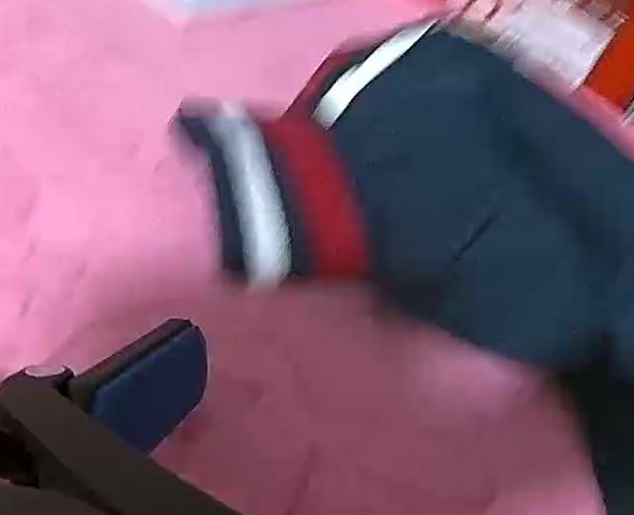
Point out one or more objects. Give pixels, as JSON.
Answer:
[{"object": "navy jacket", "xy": [510, 233]}]

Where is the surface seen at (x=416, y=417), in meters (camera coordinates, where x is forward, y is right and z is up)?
(0.207, 0.027, -0.046)

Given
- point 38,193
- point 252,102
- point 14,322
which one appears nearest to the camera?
point 14,322

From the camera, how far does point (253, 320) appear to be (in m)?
0.208

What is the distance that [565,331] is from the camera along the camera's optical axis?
22.6cm

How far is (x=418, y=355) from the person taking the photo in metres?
0.225

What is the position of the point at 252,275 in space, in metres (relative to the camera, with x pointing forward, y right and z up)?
(0.219, -0.019, -0.006)

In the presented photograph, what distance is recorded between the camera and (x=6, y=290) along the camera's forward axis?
17.8 centimetres

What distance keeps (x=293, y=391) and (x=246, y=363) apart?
0.014 meters

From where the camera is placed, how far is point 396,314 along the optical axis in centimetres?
23.3

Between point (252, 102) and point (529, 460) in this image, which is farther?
point (252, 102)

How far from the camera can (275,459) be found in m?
0.179

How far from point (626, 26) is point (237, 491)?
0.357 m

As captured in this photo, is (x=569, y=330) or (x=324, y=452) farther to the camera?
(x=569, y=330)

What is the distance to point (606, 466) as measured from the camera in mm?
213

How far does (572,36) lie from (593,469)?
290mm

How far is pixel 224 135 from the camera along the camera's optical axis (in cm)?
23.7

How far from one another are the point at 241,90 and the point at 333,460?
162 mm
